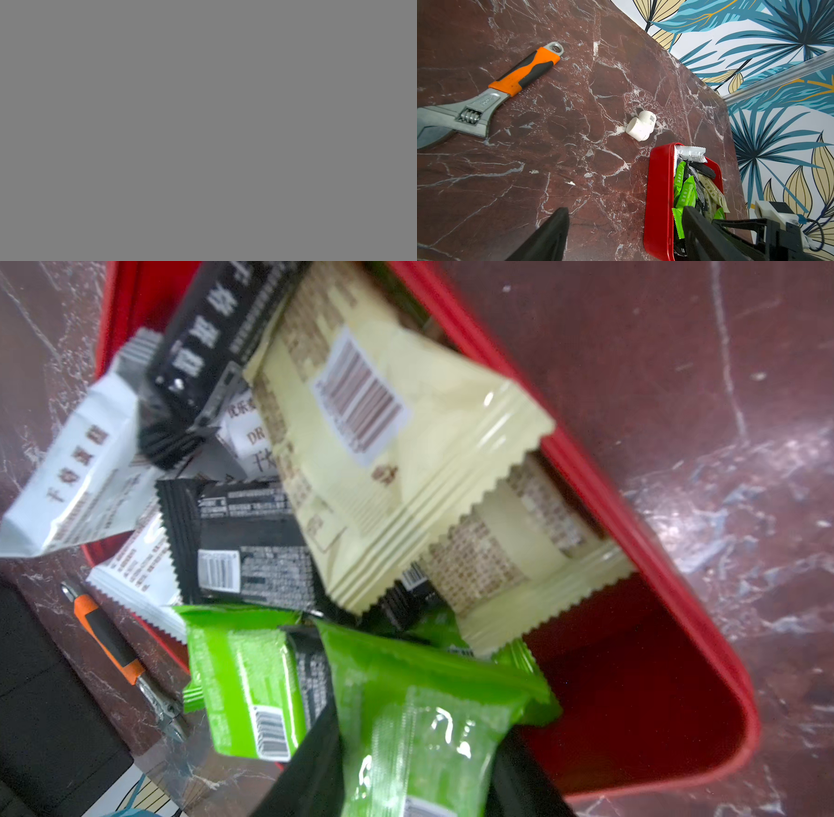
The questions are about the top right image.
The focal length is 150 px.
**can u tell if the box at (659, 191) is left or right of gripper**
right

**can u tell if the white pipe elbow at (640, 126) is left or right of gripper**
right

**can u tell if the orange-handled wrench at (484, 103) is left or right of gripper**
left

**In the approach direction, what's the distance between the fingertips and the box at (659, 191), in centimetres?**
~12.2 centimetres

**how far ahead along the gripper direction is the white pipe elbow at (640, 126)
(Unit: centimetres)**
~18.1 centimetres

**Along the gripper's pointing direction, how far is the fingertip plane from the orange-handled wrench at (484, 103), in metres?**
~0.100 metres

